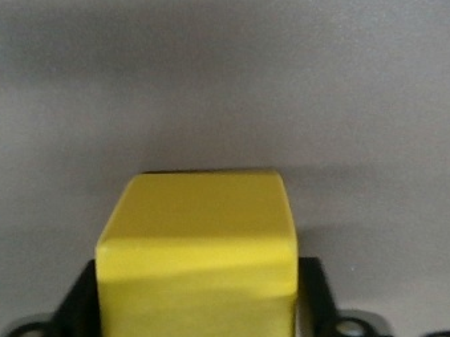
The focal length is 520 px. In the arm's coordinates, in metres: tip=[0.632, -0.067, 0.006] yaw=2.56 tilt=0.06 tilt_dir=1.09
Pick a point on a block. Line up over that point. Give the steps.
Block: at (197, 277)
Going straight down, the gripper lands at: (204, 281)
Offset right in the picture ≈ 0.001 m
Offset up in the picture ≈ 0.022 m
Picture right, in the arm's axes = (cos(yaw), sin(yaw)) = (cos(2.56), sin(2.56)) = (-0.836, 0.549)
Picture up, in the arm's axes = (-sin(yaw), cos(yaw)) = (-0.549, -0.836)
Move = offset right × picture right + offset up × picture up = 0.001 × (-0.836, 0.549) + 0.022 × (-0.549, -0.836) = (-0.013, -0.018) m
New position = tip + move = (0.632, -0.067) + (-0.013, -0.018) = (0.619, -0.085) m
Distance to move = √((-0.013)² + (-0.018)²) = 0.022 m
Lined up before the move (within 0.02 m)? 0.022 ≥ 0.02, so no
